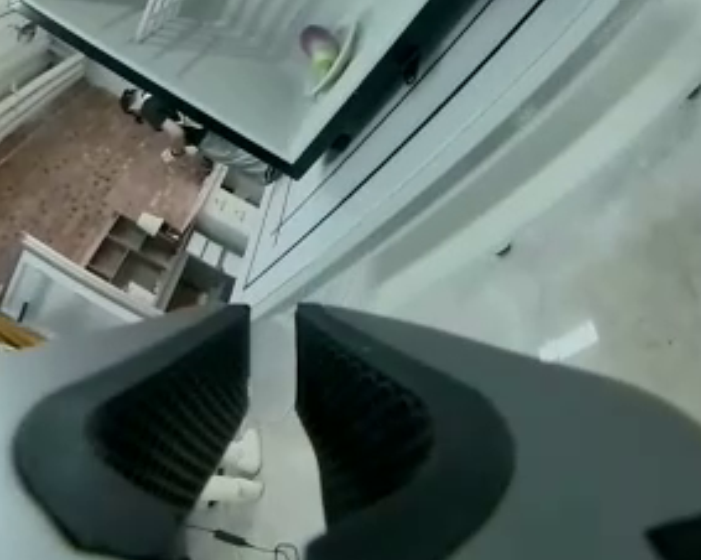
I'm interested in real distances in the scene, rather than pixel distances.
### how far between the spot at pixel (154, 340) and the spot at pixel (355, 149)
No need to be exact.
~15 inches

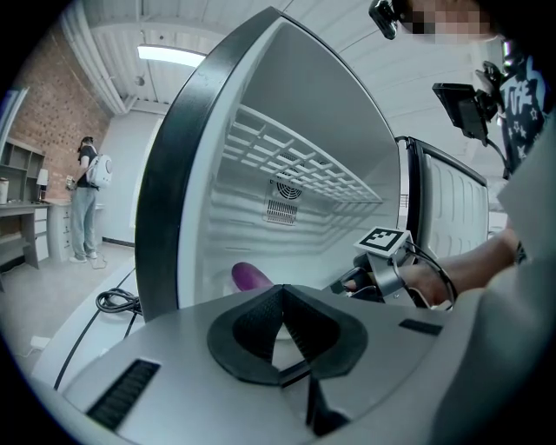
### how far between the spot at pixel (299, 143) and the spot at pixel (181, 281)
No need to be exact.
~6 inches

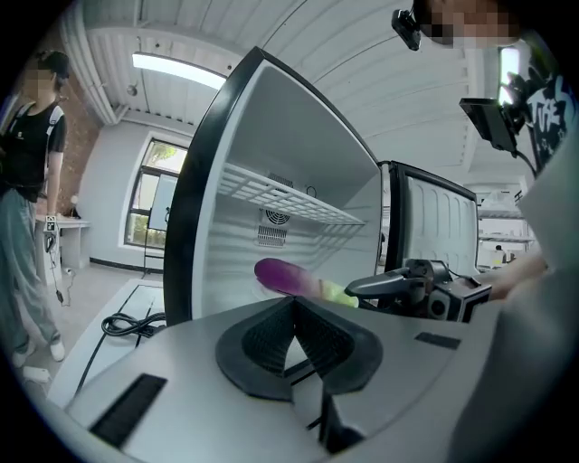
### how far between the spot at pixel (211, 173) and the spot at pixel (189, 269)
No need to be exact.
~3 inches

